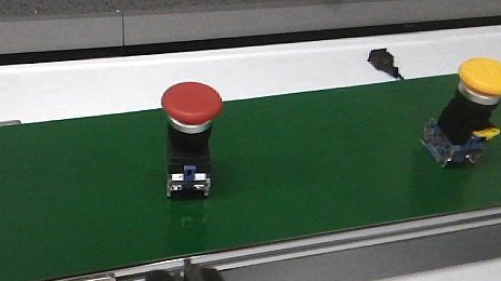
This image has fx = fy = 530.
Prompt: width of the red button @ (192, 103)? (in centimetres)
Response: 3.7 cm

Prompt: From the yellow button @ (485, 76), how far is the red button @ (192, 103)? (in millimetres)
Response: 195 mm

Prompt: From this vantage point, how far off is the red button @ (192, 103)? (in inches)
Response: 12.5 in

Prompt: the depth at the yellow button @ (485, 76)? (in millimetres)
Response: 349 mm

